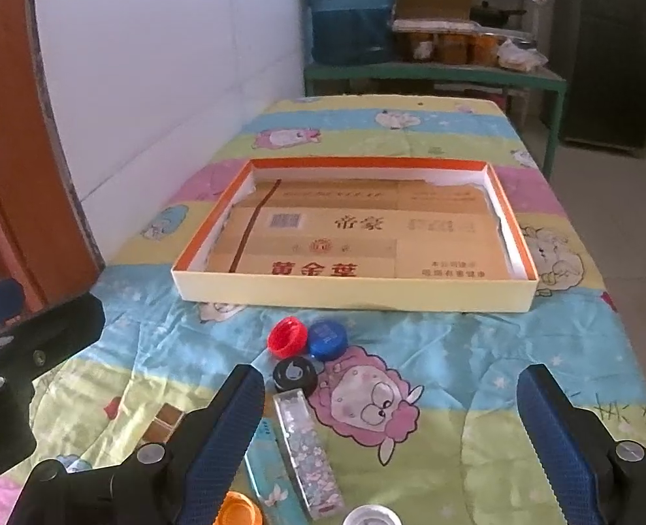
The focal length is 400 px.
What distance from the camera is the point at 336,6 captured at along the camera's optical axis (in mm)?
1047

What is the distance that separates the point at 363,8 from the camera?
1042 mm

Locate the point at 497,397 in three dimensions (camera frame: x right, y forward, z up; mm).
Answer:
(112, 238, -90)

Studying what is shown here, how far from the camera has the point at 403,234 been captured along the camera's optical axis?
0.385 metres

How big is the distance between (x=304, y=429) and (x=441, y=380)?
98 millimetres

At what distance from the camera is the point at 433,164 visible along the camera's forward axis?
1.520ft

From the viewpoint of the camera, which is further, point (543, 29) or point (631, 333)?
point (543, 29)

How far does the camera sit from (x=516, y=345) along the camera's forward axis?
270 millimetres

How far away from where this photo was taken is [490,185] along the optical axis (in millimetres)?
428

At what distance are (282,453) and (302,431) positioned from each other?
2.3 cm

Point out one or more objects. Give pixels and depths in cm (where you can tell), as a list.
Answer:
- shallow cardboard tray [349, 295]: 30.9 cm
- patterned clear case [307, 452]

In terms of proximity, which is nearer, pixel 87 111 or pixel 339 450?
pixel 339 450

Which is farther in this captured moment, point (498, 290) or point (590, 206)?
point (590, 206)

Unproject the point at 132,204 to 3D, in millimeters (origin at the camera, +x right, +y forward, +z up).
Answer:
(-234, 447, 68)

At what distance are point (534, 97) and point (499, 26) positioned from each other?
51.7 centimetres

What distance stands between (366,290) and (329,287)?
28mm

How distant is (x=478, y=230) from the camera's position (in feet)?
1.247

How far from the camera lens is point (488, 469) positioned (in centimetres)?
19.8
